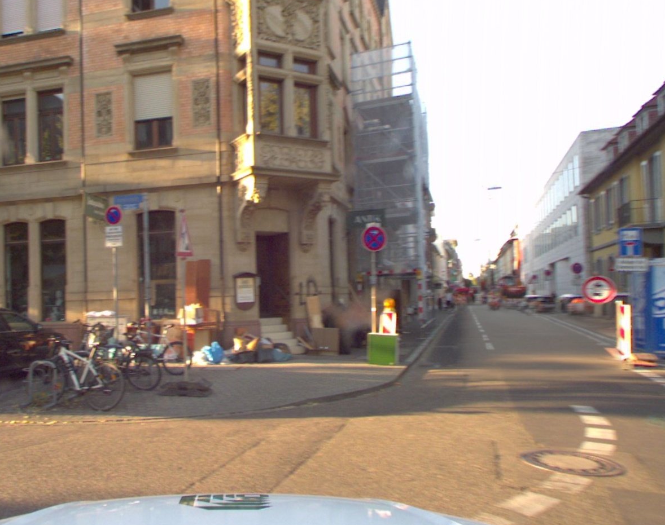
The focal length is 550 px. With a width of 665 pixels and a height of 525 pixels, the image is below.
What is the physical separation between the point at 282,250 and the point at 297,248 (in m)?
0.59

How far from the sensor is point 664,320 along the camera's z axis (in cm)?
1396

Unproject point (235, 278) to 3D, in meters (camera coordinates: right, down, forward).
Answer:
(-2.59, 0.40, 13.88)

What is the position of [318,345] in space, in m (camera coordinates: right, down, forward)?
(-0.51, 2.18, 14.69)

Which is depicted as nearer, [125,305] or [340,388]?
[340,388]

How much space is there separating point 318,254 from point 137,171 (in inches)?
215

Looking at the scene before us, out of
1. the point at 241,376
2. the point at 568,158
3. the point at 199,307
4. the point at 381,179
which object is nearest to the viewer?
the point at 241,376

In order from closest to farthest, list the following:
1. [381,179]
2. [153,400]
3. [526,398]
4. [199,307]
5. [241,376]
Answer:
[153,400]
[526,398]
[241,376]
[199,307]
[381,179]

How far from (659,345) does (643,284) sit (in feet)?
5.21

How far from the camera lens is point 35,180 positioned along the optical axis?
14322 millimetres

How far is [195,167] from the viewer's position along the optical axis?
14.0m

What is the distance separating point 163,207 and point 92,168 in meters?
2.40

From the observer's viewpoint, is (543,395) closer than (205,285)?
Yes

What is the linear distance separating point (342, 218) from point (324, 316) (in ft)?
16.1

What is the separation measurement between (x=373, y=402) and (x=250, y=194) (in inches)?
268

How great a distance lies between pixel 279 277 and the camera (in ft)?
51.3

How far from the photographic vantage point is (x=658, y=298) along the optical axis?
14.0 m

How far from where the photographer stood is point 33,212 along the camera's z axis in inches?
560

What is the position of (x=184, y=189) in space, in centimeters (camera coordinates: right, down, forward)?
(-395, -190, 1396)

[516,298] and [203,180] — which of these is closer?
[203,180]

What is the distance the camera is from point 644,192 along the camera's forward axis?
29.0m

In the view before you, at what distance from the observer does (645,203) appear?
28.9 meters

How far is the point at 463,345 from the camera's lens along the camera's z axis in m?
18.3
